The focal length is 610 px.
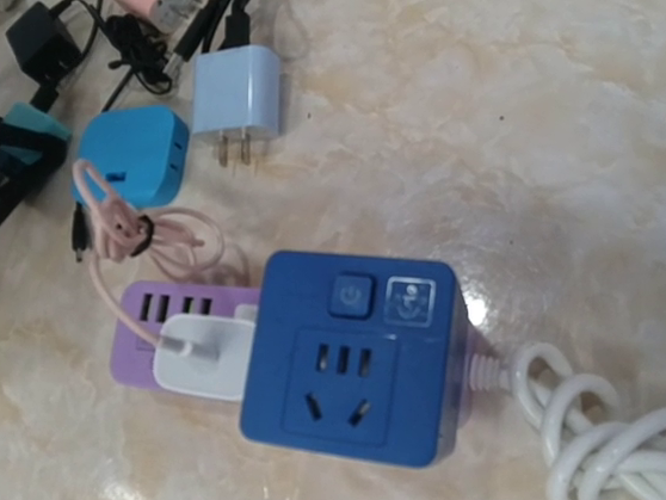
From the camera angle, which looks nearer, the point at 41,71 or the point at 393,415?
the point at 393,415

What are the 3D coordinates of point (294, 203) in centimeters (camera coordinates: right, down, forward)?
(-1.9, -2.3, 29.7)

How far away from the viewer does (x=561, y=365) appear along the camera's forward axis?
8.97 inches

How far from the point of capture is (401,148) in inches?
11.29

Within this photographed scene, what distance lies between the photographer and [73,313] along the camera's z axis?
1.055 feet

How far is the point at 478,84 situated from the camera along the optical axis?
0.931 ft

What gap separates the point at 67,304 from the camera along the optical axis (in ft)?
1.06

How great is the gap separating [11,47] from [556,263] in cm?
36.7

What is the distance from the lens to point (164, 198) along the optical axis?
0.32 m

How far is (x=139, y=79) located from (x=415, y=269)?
0.801ft

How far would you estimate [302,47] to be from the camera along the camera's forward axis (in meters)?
0.32

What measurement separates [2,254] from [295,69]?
8.40 inches

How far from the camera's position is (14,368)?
325 millimetres

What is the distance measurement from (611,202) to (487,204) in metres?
0.05

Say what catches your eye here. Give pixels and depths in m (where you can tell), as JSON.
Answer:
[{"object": "white plug", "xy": [201, 362], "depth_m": 0.205}, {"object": "blue cube socket", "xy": [357, 362], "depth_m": 0.171}, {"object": "pink cable", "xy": [124, 230]}]

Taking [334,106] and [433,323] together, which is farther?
[334,106]

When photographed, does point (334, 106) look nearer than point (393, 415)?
No

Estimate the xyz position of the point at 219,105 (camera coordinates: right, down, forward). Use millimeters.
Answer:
(-56, -71, 293)
